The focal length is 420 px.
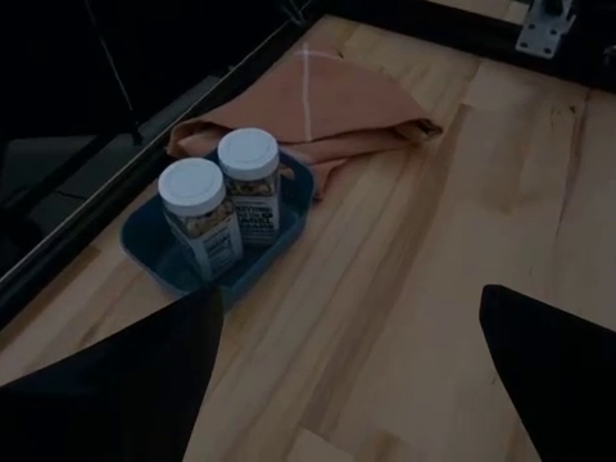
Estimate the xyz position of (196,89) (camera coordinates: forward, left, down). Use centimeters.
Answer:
(189.3, 50.2, -64.2)

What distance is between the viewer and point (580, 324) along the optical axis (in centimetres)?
8.0

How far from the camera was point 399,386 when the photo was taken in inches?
12.40

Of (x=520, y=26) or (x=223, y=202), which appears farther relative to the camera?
(x=520, y=26)

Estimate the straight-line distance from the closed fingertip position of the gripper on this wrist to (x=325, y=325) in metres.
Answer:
0.243

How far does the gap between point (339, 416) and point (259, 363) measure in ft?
0.238

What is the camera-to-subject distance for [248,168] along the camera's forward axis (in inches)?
11.86

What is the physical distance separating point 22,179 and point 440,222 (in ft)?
5.652

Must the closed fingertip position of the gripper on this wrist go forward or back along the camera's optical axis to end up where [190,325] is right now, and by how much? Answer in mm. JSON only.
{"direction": "back", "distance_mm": 26}

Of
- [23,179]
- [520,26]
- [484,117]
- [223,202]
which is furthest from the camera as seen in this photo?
[23,179]

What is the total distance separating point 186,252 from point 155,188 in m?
0.128

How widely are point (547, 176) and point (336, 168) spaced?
0.230m

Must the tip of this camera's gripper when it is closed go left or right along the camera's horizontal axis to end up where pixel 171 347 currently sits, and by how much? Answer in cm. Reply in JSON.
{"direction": "left", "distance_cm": 3.7}

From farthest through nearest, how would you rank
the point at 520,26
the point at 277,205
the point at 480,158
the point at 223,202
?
the point at 520,26
the point at 480,158
the point at 277,205
the point at 223,202

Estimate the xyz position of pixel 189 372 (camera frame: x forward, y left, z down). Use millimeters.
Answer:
(84, 24, 29)

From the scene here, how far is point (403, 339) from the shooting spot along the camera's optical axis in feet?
1.106

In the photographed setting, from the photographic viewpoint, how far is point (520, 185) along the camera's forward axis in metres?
0.437

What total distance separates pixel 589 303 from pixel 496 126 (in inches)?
9.30

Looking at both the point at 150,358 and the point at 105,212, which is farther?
the point at 105,212

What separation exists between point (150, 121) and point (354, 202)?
1.579 meters

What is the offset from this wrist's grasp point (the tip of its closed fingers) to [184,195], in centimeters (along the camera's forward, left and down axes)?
(17.4, 9.6, -4.4)

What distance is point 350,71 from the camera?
510 mm

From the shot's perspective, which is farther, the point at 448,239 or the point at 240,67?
the point at 240,67

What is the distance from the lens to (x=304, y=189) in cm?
37.7

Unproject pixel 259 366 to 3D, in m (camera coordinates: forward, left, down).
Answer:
(0.325, 0.038, 0.106)

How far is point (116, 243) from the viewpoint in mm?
394

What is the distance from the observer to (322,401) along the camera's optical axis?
310 millimetres
